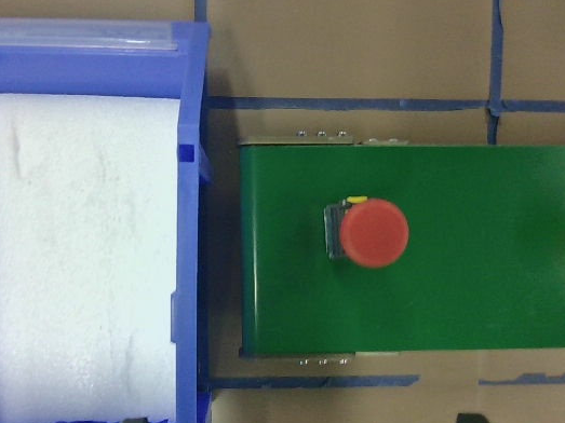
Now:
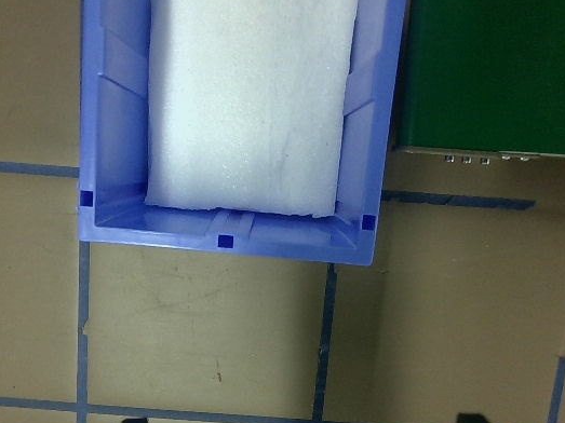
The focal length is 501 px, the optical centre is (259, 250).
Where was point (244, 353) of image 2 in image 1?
out of view
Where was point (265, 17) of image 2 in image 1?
[92, 218]
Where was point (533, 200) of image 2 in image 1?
[416, 374]
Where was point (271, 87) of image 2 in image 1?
[106, 290]
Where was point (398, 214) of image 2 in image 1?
[271, 400]
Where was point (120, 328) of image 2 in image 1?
out of view
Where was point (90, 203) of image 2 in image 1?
out of view
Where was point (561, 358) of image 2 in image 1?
out of view
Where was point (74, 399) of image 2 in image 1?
out of view
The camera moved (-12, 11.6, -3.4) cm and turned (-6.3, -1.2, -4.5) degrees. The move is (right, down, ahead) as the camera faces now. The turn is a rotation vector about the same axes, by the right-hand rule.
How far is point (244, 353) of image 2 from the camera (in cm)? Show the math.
In image 1: out of view, so can't triangulate
Depth by eye ≈ 49.6 cm
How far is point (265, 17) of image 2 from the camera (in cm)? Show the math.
In image 1: (92, 218)
Lens distortion: small
Corrected for the turn = (92, 218) rotated by (6.3, 1.2, 4.5) degrees = (106, 150)
Disparity in x = 106 − 265 = -159 px
Pixels from centre = 106 − 259 = -153 px
Depth = (focal length × move right − pixels from centre × move ahead) / disparity = (501 × (-12) − (-153) × (-3.4)) / (-159) = (-6012 − 520.2) / (-159) = -6532.2 / (-159) = 41.1 cm
